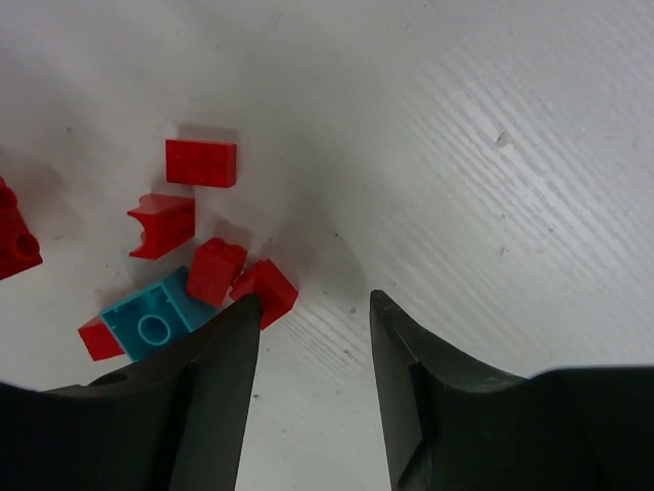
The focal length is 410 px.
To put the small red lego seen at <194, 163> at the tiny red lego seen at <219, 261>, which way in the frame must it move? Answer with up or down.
down

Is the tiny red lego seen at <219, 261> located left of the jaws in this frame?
yes

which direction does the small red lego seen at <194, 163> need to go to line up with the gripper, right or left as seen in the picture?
right

